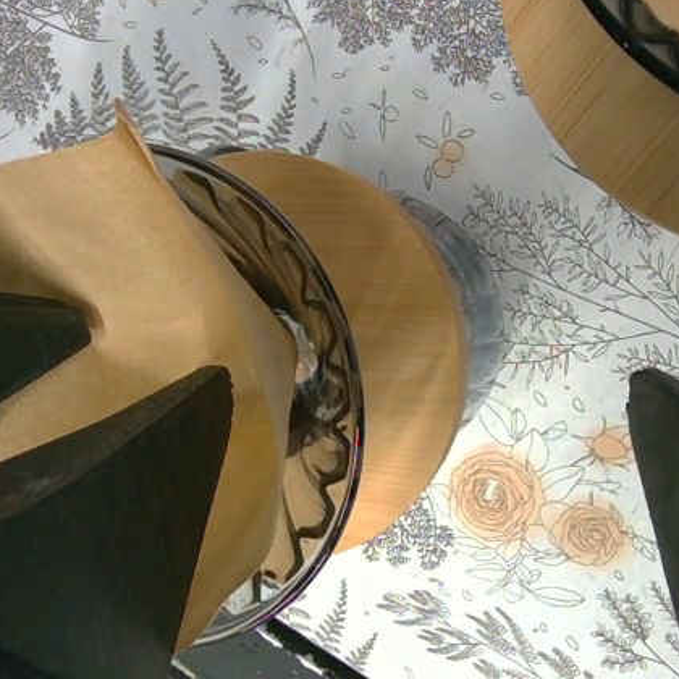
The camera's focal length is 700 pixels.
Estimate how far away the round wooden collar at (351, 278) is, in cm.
19.2
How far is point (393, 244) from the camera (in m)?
0.188
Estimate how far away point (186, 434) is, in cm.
12.3
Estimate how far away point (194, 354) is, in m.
0.156
